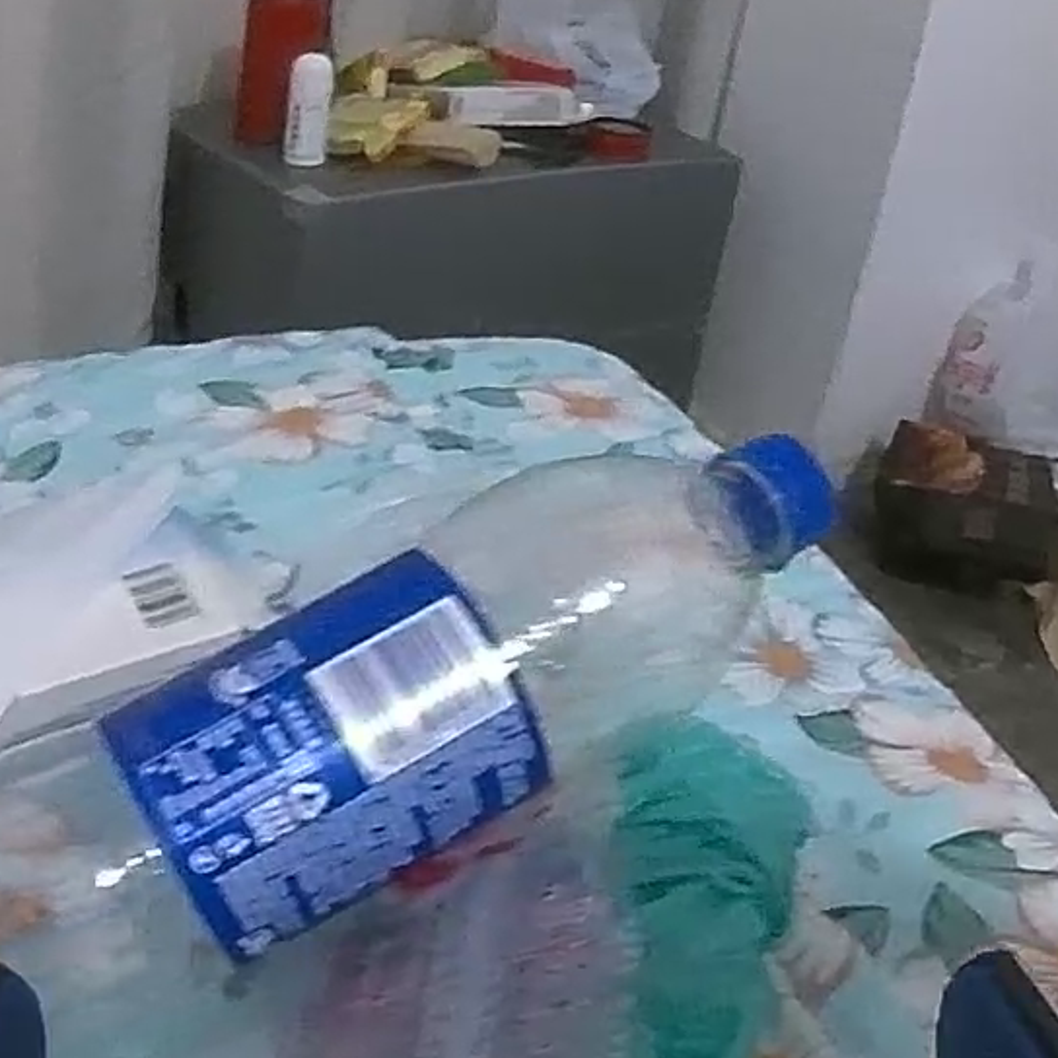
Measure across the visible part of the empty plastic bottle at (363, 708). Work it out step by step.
Physical size ~ 5.7 cm
Opposite edges: (306, 604), (441, 851)
Size in pixels = sqrt((441 - 306)**2 + (851 - 604)**2) = 281 px
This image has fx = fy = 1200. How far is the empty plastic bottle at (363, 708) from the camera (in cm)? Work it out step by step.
Distance from the camera = focal length * physical size / size in pixels = 1200 * 5.7 / 281 = 24.3 cm
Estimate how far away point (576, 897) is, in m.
0.233
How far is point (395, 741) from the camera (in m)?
0.229
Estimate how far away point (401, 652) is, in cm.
23.3
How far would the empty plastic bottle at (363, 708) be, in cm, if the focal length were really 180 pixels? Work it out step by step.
Distance from the camera = focal length * physical size / size in pixels = 180 * 5.7 / 281 = 3.7 cm
